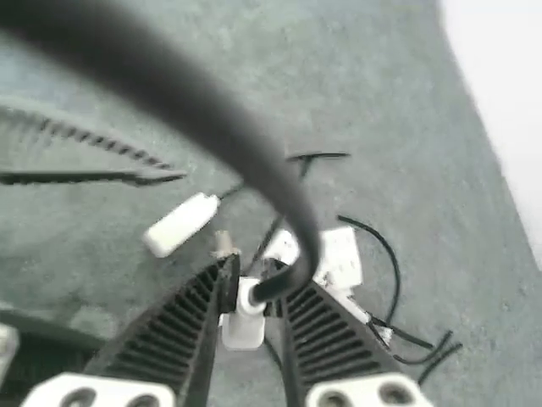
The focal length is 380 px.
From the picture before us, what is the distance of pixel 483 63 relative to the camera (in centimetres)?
39.4

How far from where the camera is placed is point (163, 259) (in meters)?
0.279

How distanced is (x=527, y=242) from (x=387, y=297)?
192 mm

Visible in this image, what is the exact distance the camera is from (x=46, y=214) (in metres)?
0.257

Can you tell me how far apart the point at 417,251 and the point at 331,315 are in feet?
0.943

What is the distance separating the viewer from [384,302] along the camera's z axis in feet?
1.115

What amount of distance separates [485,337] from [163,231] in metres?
0.324

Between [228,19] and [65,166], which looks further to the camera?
[228,19]

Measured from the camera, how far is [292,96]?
0.341 meters

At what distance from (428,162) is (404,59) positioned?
0.109m

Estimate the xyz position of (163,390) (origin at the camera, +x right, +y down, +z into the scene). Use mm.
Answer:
(-22, 34, 70)

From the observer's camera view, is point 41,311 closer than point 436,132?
Yes

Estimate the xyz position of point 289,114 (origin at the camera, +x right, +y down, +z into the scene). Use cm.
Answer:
(0.8, -7.9, 33.6)

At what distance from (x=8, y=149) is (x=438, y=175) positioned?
367mm

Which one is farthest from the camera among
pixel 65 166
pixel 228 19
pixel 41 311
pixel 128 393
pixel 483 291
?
pixel 483 291

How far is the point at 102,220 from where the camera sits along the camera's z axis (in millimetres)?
269

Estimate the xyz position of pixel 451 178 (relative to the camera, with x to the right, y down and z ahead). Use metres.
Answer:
(0.175, -0.026, 0.392)

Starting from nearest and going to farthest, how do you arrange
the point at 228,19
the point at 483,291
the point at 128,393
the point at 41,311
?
the point at 128,393 → the point at 41,311 → the point at 228,19 → the point at 483,291

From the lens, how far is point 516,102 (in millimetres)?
380

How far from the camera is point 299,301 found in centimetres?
10.6

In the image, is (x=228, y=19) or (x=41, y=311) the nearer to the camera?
(x=41, y=311)

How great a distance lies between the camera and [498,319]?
38.5cm

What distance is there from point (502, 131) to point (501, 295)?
17.0 cm
